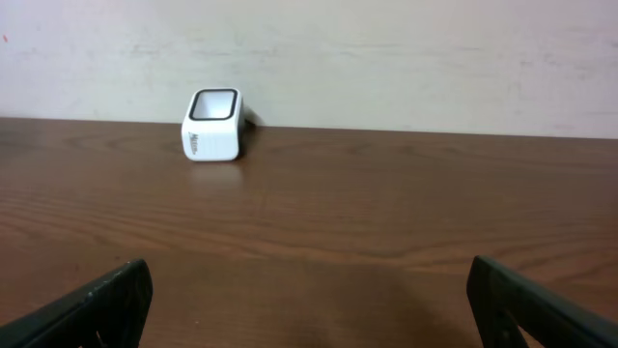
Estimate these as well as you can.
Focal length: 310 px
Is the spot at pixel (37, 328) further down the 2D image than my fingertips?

yes

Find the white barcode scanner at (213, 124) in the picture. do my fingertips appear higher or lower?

lower

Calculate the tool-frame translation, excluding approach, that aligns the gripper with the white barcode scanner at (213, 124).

left 14.4 centimeters, down 6.0 centimeters

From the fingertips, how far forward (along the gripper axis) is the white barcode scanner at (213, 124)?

39.3 centimeters

